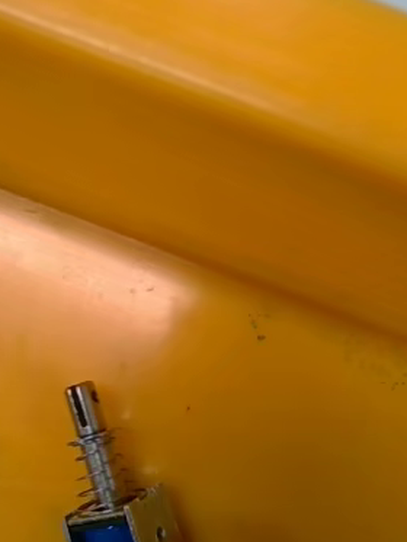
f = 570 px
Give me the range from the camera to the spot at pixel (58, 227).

4.7 inches

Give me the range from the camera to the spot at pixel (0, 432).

4.4 inches

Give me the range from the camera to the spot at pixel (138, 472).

4.4 inches

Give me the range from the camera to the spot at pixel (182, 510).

4.3 inches

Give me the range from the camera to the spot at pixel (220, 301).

4.6 inches

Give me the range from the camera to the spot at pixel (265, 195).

2.8 inches

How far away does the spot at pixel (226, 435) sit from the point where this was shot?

4.4 inches

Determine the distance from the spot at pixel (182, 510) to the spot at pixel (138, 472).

0.5 inches

